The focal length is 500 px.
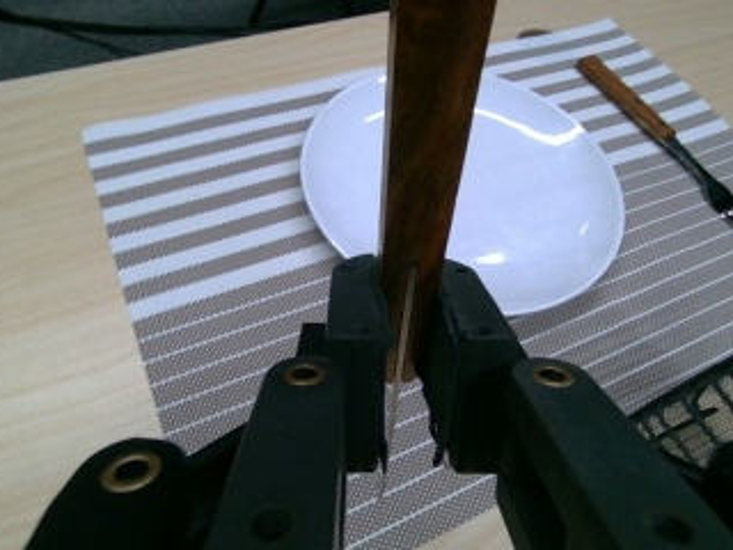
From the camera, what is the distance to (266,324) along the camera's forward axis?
0.261 meters

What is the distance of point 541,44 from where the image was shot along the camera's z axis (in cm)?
42.1

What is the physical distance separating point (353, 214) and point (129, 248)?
129 mm

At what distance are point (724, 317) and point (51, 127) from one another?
0.433 m

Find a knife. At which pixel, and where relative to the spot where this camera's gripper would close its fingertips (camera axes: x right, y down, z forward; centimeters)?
(438, 113), offset (0.2, -3.0, -4.5)

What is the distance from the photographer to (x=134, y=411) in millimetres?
231

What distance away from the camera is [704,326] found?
289mm

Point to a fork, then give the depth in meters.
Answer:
(674, 150), 0.360 meters

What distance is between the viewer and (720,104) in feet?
1.321

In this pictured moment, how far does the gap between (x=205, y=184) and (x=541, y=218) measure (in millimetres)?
210

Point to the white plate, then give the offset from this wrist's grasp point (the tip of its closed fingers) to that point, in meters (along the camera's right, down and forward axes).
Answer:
(493, 195), offset (0.073, -0.058, 0.205)

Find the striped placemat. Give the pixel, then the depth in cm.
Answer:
(207, 230), 28.7 cm

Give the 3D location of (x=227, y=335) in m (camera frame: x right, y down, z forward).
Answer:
(-0.071, 0.031, 0.255)

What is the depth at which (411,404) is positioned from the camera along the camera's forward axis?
247 mm

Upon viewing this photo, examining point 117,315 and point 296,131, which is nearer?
point 117,315

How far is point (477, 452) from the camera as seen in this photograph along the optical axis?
83 millimetres

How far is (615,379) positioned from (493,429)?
8.55 inches

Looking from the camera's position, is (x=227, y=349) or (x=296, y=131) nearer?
(x=227, y=349)

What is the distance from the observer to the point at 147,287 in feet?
0.869

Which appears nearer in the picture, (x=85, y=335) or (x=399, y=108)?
(x=399, y=108)

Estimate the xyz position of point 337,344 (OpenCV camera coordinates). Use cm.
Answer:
(-0.4, 1.1, 7.7)
